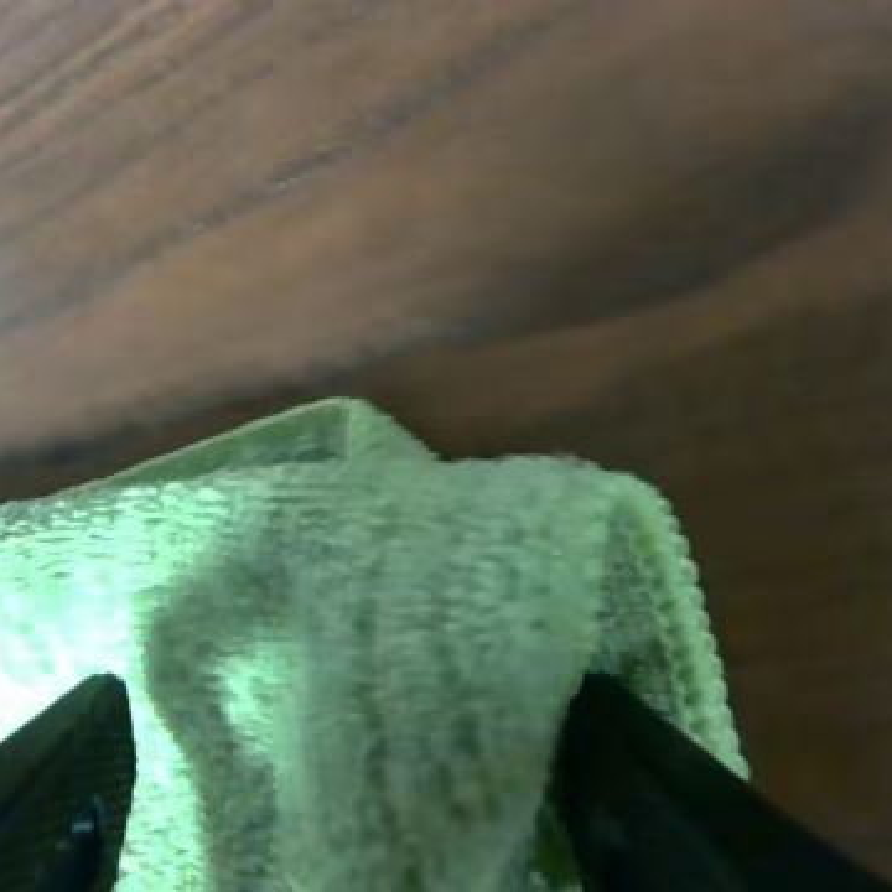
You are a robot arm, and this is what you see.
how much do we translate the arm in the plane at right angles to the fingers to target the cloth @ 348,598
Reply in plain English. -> Centering the claw on the cloth @ 348,598 means moving it 0.1 cm right and 1.8 cm up.
